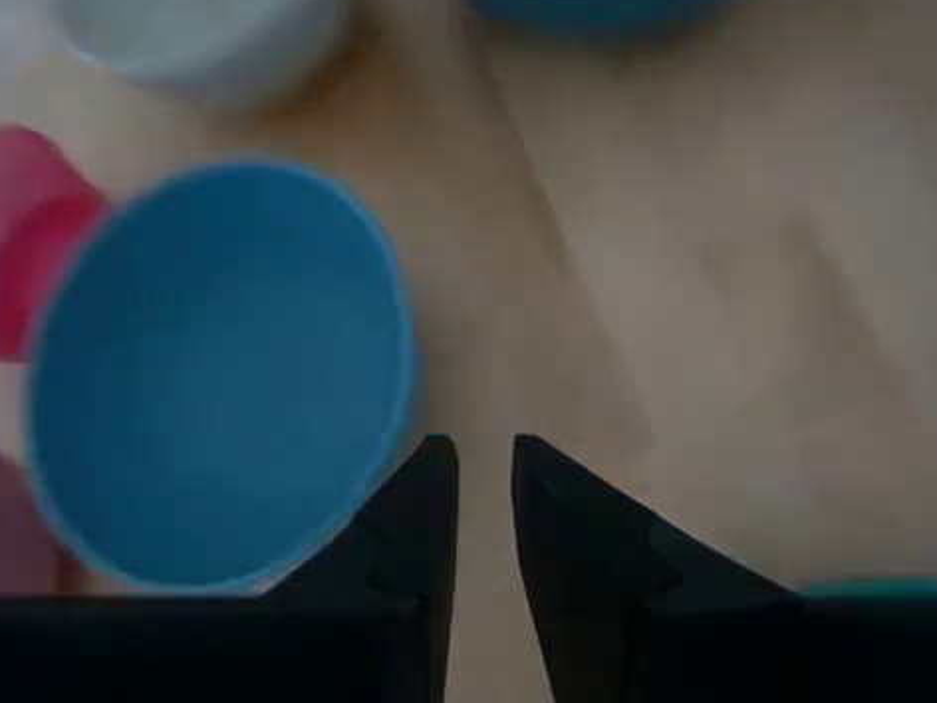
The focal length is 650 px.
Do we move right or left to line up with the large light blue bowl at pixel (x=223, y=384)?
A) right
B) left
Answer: B
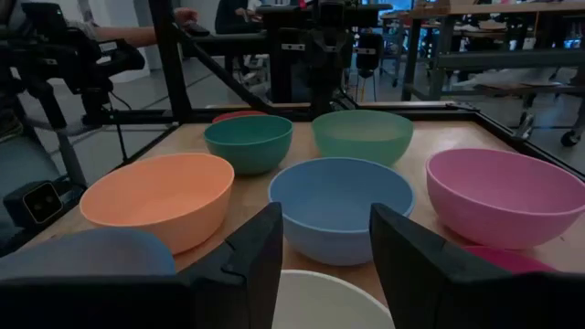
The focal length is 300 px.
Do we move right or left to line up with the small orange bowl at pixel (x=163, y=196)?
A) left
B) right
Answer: A
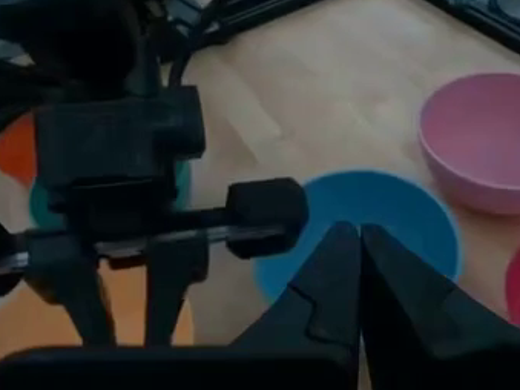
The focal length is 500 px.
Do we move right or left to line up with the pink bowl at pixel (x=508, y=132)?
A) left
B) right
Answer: B
